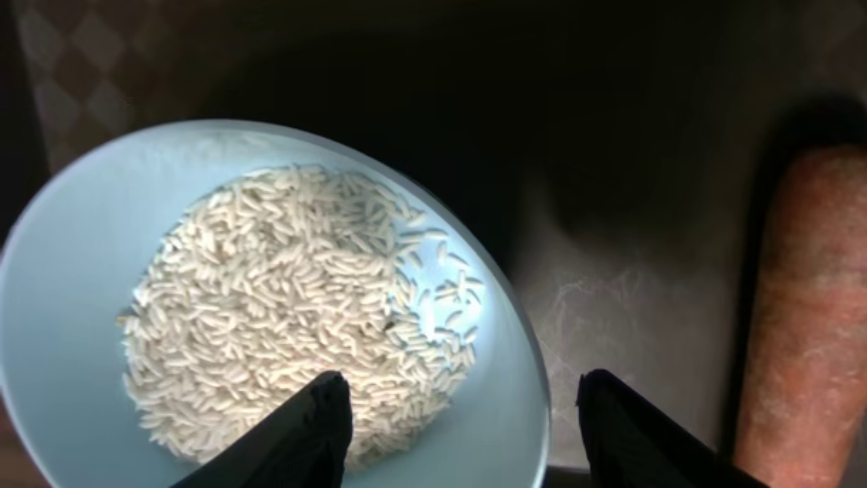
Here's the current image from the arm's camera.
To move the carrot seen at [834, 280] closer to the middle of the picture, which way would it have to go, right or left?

left

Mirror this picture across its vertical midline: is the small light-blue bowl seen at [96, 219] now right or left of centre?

right

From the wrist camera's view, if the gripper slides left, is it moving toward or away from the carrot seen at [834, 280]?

away from

